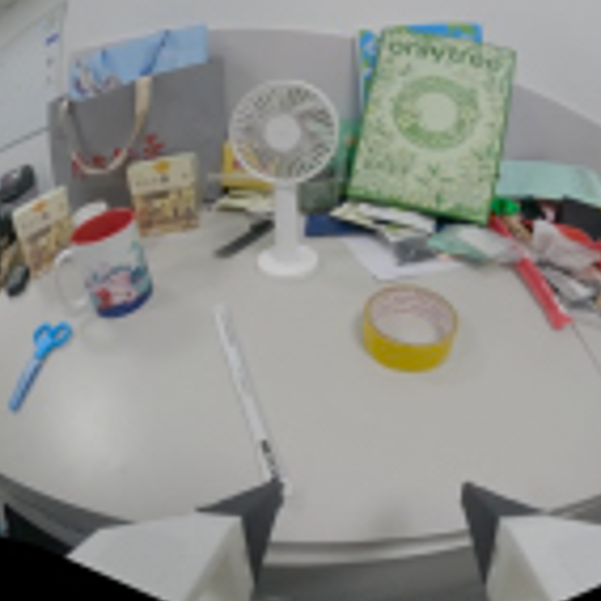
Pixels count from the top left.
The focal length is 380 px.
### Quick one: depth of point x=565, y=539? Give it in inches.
2.5 in

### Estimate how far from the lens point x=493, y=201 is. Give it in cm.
48.4 cm

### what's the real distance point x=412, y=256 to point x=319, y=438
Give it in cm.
27.2 cm

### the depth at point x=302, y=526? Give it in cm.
19.9 cm

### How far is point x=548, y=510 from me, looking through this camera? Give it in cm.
18.1 cm

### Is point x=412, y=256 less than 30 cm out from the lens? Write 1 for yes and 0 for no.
0

